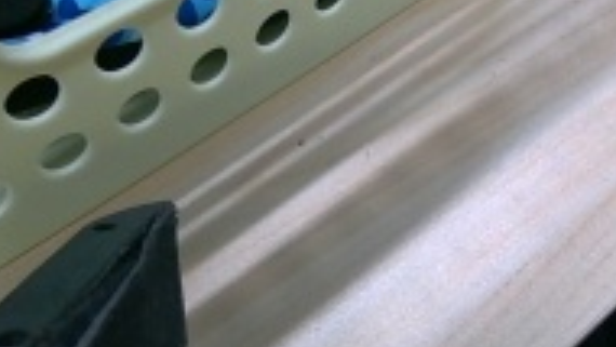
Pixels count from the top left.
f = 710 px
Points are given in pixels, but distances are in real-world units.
- Euclidean the spot at column 115, row 79–the spot at column 413, row 92: 67 mm
- the spot at column 413, row 92 minus the spot at column 21, row 160 depth: 40 mm
- sensor-to-spot at column 115, row 79 distance: 120 mm
